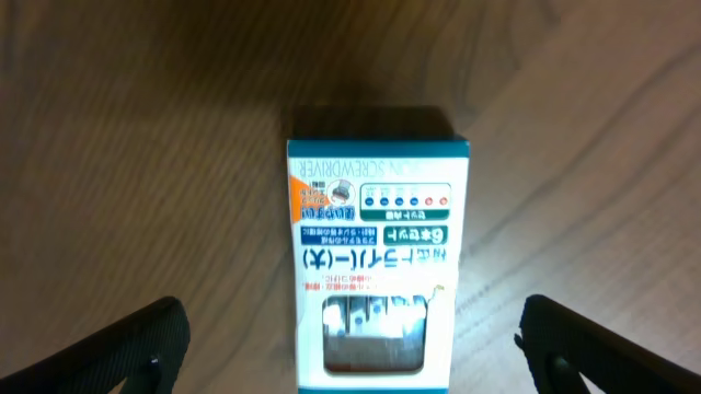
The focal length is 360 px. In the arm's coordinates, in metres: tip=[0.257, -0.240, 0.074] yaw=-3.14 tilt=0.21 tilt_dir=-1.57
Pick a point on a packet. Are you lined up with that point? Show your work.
Packet: at (374, 263)
Where the gripper would land: (347, 247)
Gap right in the picture ≈ 0.011 m
Gap up in the picture ≈ -0.007 m
Picture right, in the arm's axes = (cos(yaw), sin(yaw)) = (cos(-3.14), sin(-3.14)) = (-1.000, -0.002)
Picture up, in the arm's axes = (-sin(yaw), cos(yaw)) = (0.002, -1.000)
Move = gap right × picture right + gap up × picture up = 0.011 × (-1.000, -0.002) + (-0.007) × (0.002, -1.000) = (-0.011, 0.007) m
Target = tip + move = (0.257, -0.240) + (-0.011, 0.007) = (0.246, -0.233) m
Distance to move = √((-0.011)² + 0.007²) = 0.013 m
Lined up (within 0.02 m)? 0.013 < 0.02, so yes
